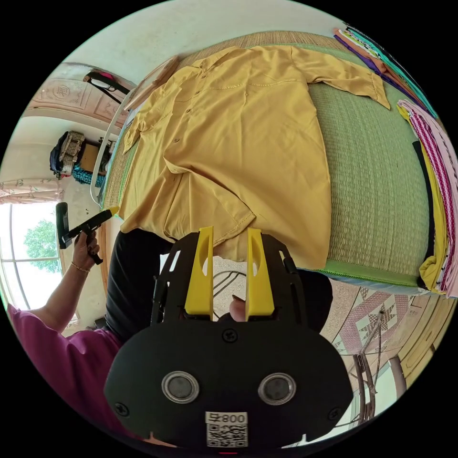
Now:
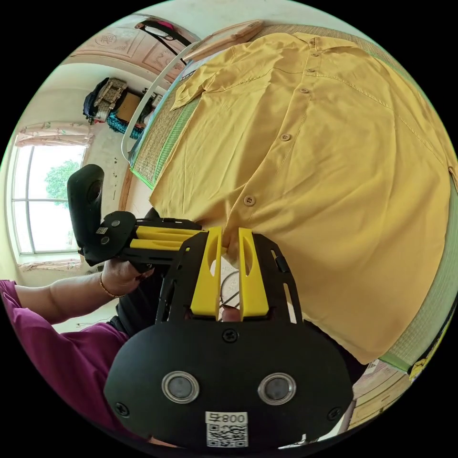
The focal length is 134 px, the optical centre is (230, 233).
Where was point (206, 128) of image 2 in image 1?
[143, 161]
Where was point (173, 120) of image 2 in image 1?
[125, 162]
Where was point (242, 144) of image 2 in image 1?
[157, 163]
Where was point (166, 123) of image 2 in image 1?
[120, 166]
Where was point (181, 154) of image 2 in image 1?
[131, 183]
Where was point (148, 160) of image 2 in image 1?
[112, 197]
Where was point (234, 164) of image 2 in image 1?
[155, 176]
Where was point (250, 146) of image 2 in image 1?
[161, 163]
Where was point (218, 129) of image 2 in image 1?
[148, 160]
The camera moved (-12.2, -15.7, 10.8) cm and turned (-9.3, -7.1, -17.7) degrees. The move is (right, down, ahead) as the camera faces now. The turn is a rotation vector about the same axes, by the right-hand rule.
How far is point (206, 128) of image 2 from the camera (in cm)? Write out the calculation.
Match in image 1: (143, 161)
Lens distortion: too large to triangulate
Depth by eye ≈ 29.2 cm
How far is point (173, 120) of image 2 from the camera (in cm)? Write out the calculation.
Match in image 1: (125, 162)
Lens distortion: too large to triangulate
Depth by eye ≈ 41.2 cm
